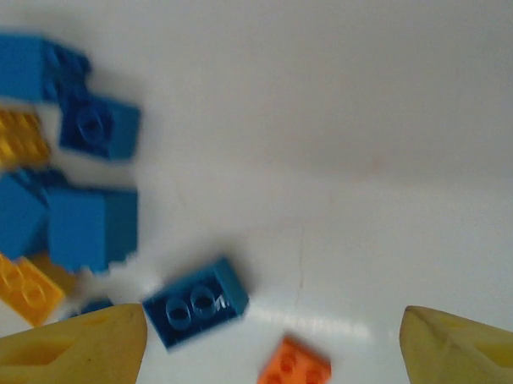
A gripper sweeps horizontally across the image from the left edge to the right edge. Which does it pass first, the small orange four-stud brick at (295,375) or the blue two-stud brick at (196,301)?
the blue two-stud brick

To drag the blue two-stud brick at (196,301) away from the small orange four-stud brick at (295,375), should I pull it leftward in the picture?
yes

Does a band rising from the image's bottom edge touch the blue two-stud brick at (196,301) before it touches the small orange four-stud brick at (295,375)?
no

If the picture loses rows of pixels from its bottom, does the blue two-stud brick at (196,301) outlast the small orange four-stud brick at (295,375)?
yes

